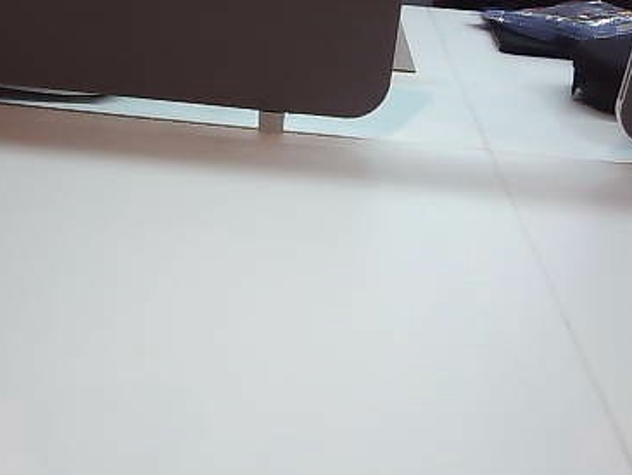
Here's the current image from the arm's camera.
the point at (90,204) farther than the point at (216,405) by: 0.186 metres
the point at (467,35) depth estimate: 1.193 metres
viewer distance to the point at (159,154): 0.648 metres
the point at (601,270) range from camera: 0.531 metres
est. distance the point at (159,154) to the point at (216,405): 0.332 metres
